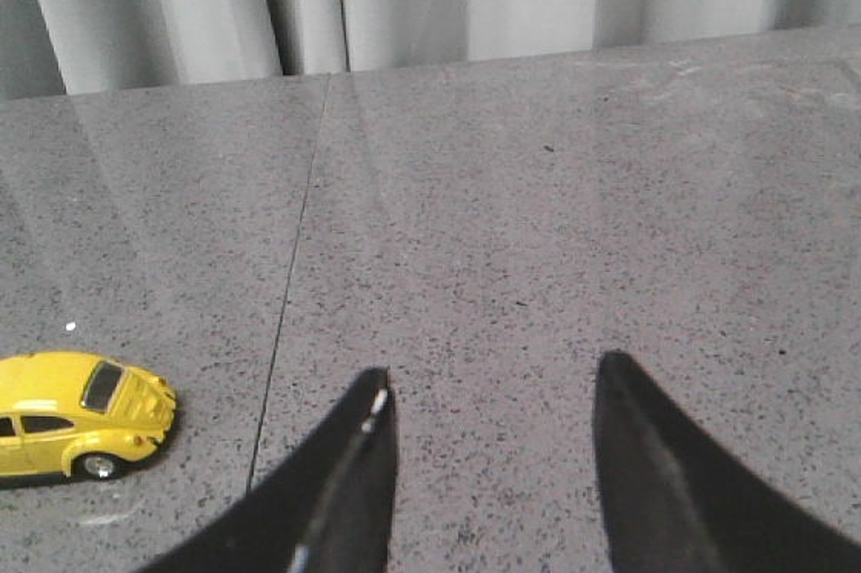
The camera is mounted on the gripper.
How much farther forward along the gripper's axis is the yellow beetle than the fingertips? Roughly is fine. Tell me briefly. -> 15 cm or so.
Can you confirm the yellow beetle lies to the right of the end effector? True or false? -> false
